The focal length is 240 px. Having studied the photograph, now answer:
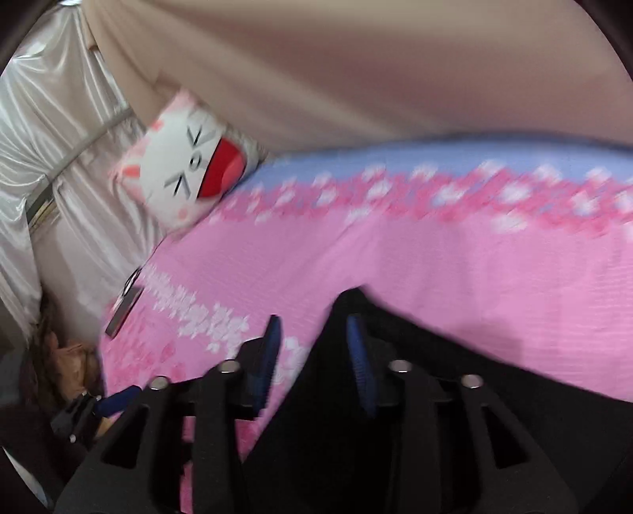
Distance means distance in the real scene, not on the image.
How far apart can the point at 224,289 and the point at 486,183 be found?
37.2cm

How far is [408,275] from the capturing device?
0.207 metres

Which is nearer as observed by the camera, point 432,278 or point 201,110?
point 432,278

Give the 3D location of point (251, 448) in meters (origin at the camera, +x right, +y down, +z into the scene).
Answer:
(-0.050, 0.152, 0.146)

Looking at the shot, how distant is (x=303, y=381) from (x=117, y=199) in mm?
772

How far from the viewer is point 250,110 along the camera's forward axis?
460 mm

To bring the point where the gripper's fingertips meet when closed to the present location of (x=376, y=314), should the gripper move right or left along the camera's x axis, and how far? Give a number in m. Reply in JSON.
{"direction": "right", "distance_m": 0.048}

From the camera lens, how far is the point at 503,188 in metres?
0.215

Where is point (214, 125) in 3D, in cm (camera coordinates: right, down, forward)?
(-26.5, -35.2, 54.2)

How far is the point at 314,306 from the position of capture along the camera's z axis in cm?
23.1

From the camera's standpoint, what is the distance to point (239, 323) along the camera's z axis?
0.856 feet

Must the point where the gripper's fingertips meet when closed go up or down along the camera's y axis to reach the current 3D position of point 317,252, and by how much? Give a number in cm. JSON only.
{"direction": "up", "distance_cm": 4.3}

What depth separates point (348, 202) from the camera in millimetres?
337

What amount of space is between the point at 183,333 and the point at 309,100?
43.0cm

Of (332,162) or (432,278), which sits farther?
(332,162)

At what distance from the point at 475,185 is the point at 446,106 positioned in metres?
0.126

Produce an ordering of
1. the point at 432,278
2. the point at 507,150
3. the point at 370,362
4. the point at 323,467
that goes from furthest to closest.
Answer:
1. the point at 507,150
2. the point at 432,278
3. the point at 323,467
4. the point at 370,362

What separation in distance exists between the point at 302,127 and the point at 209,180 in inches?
11.12

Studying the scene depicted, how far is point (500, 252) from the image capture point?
0.172m

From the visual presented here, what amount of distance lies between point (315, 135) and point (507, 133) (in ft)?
1.196

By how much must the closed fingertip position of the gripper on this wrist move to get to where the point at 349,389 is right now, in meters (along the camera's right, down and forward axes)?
(0.024, 0.056, 0.024)

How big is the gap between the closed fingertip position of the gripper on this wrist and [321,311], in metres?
0.095

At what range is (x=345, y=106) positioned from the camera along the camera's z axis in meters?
0.355

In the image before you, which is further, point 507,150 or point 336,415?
point 507,150

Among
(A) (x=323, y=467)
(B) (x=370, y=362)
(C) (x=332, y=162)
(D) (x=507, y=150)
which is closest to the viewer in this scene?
(B) (x=370, y=362)

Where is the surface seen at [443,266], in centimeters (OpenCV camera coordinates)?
(11.4, 0.7, 19.6)

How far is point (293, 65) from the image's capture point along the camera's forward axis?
30.2 cm
